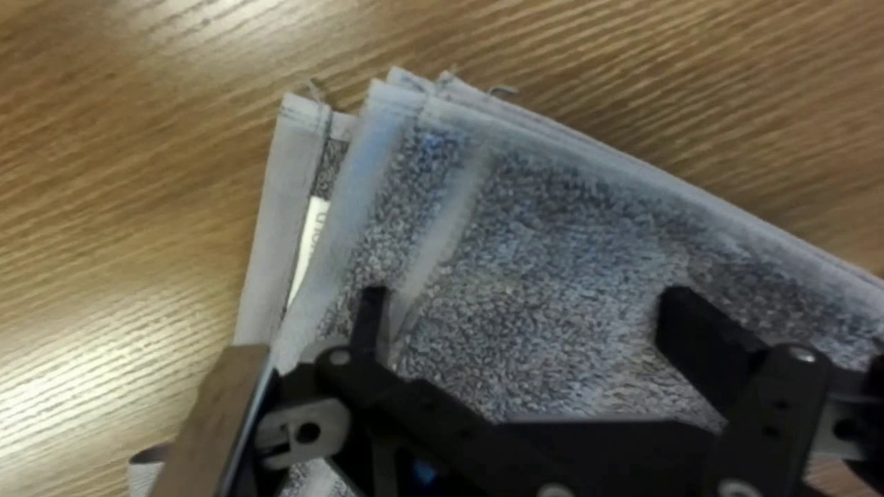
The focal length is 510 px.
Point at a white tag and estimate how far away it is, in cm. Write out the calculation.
Pixel: (318, 208)
Endpoints: (297, 289), (320, 198)
Span in the image = sqrt((320 - 297)^2 + (289 - 198)^2) = 94 px
True span ≈ 3.1 cm
Depth = focal length * true span / span in the image = 510 * 3.1 / 94 = 16.8 cm
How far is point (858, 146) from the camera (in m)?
0.152
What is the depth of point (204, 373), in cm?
18.6
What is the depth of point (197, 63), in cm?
14.9
